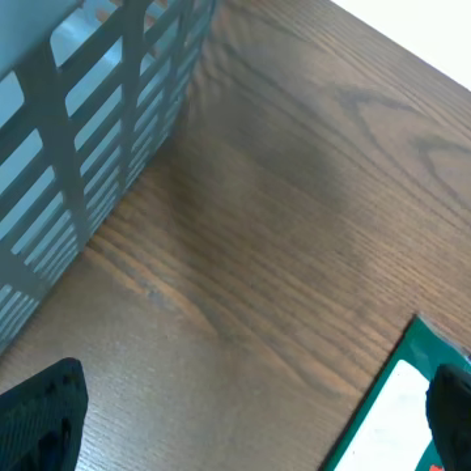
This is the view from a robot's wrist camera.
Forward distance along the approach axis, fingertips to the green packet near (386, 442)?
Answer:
About 14.9 cm.
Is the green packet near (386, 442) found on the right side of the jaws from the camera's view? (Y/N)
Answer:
Y.
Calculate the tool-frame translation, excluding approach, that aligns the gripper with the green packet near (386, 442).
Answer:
10.1 cm to the right / 21.0 cm down.
